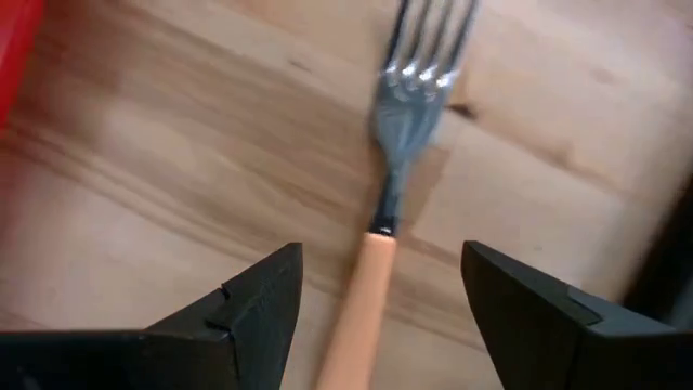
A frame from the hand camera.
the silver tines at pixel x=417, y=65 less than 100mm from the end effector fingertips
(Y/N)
Y
